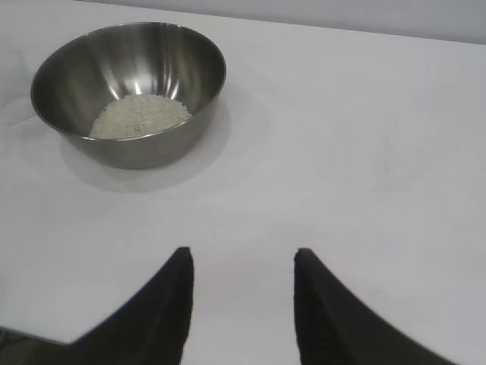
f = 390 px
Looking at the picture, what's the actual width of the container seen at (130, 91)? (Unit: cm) The container seen at (130, 91): about 18.0 cm.
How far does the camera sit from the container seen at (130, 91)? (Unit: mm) I'd say 473 mm.
